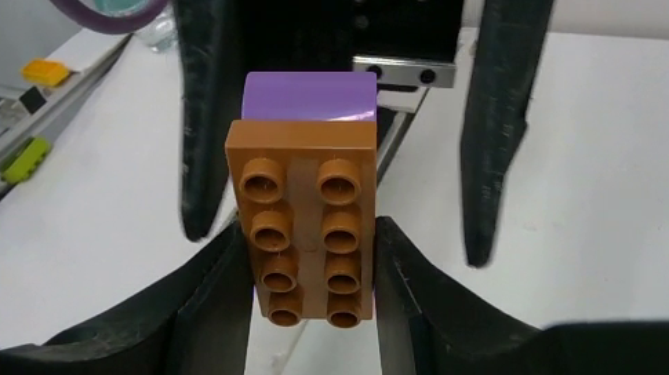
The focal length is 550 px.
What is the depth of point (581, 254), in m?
0.417
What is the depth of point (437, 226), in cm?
46.5
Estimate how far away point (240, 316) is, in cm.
11.7
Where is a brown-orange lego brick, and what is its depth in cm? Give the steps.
Location: (302, 175)
Edges: (241, 223), (373, 224)
Span in the image = sqrt((373 - 241)^2 + (224 - 223)^2) = 132 px
Real span ≈ 3.1 cm
Distance = focal length * real span / span in the image = 550 * 3.1 / 132 = 12.9 cm
